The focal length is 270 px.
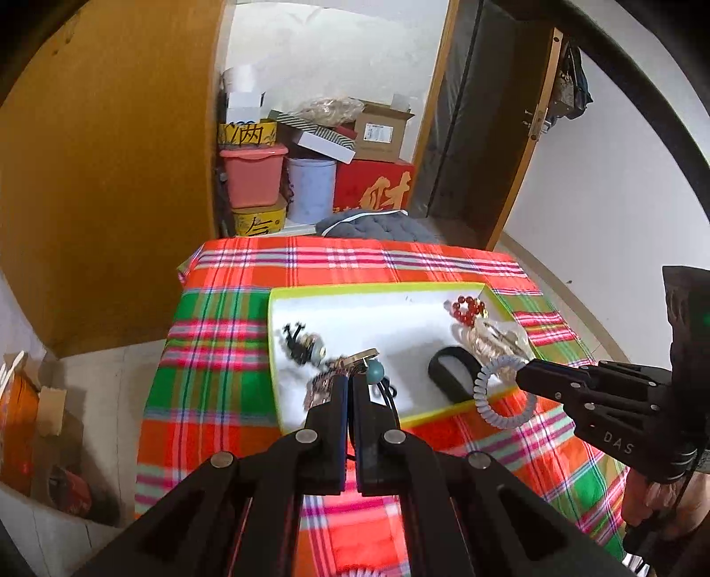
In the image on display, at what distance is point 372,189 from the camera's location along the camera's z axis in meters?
1.117

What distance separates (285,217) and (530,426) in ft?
3.100

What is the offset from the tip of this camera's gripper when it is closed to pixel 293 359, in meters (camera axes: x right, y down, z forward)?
(-0.052, 0.010, 0.110)

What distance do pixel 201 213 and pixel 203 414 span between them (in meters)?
0.553

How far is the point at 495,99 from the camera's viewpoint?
4.232ft

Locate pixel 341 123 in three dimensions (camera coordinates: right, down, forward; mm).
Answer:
(-37, -669, 813)

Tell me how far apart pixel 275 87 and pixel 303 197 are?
483 mm

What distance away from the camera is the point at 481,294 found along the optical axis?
1.135ft

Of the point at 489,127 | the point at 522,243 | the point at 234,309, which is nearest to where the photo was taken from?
the point at 234,309

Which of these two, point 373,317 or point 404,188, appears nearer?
point 373,317

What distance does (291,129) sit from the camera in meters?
0.765

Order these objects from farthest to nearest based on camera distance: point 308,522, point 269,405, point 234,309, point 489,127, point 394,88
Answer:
1. point 489,127
2. point 394,88
3. point 234,309
4. point 269,405
5. point 308,522

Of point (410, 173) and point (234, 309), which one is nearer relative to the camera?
point (234, 309)

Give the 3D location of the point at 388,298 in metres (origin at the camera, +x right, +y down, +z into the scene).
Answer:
(0.041, -0.013, 0.310)

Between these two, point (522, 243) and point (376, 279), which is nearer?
point (376, 279)

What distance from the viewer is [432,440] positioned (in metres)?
0.206

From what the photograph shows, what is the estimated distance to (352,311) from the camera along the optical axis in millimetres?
300

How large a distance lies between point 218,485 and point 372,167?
117.8 centimetres

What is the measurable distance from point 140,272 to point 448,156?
1.855 m

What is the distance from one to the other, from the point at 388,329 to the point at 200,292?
221 millimetres

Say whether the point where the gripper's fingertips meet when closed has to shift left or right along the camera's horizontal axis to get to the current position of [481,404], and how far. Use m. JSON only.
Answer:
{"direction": "right", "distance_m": 0.091}

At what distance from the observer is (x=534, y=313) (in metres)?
0.369

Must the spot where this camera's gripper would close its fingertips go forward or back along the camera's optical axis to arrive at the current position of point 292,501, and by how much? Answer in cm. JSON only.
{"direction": "back", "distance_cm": 7.8}

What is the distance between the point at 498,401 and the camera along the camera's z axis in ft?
0.798

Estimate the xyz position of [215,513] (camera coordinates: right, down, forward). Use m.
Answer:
(-0.032, 0.048, 0.045)

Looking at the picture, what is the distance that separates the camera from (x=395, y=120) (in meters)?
0.920

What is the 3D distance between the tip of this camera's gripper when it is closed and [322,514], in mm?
112
